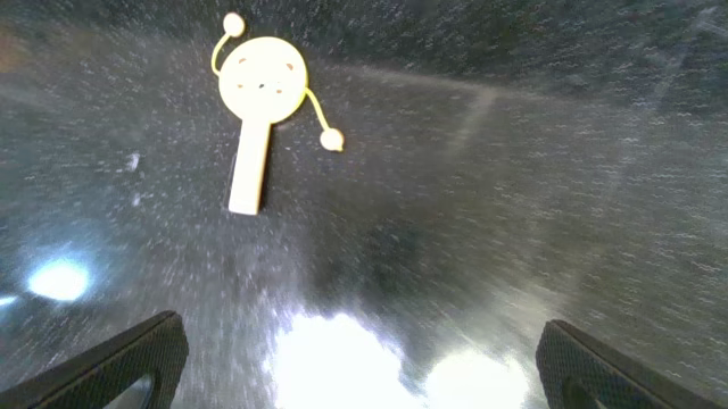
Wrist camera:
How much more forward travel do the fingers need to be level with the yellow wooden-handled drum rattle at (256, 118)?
approximately 4.7 in
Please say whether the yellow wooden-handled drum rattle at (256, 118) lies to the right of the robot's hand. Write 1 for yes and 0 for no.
0
